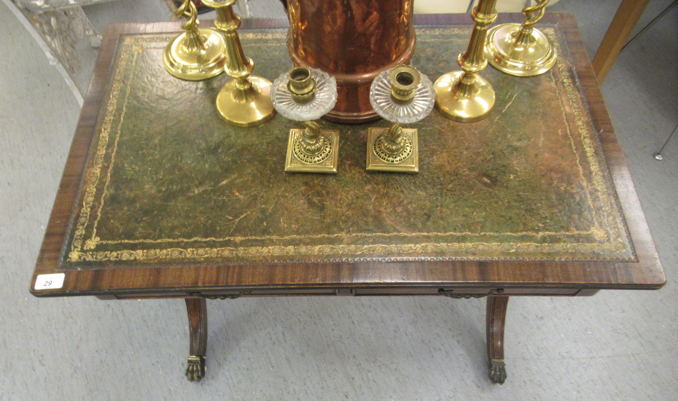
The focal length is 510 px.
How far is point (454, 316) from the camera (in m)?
1.128
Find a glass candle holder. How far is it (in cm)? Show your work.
Position in the image: (398, 110)
Edges: (390, 171), (406, 65)
Size in the image = √((406 - 390)² + (171 - 65)²) = 107 px
Real size ≈ 15.3 cm
Depth = focal length × real size / size in the image = 510 × 15.3 / 107 = 72.9 cm
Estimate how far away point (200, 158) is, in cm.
83.4
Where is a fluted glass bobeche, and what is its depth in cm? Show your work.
Position in the image: (302, 108)
Edges: (271, 101), (336, 93)
Size in the image = √((336 - 271)² + (101 - 93)²) = 65 px
Real size ≈ 9.4 cm
Depth = focal length × real size / size in the image = 510 × 9.4 / 65 = 73.8 cm
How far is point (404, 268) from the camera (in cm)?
72.7
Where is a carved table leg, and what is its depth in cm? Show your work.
Position in the image: (496, 336)
Edges: (496, 295), (496, 382)
Size in the image = 382 - 295 = 87 px
Real size ≈ 17.5 cm
Depth = focal length × real size / size in the image = 510 × 17.5 / 87 = 102.6 cm
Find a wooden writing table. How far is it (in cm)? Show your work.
Position in the image: (348, 269)
Edges: (49, 226), (638, 207)
Size in the image = √((638 - 49)² + (226 - 207)²) = 589 px
Real size ≈ 85.7 cm
Depth = focal length × real size / size in the image = 510 × 85.7 / 589 = 74.2 cm
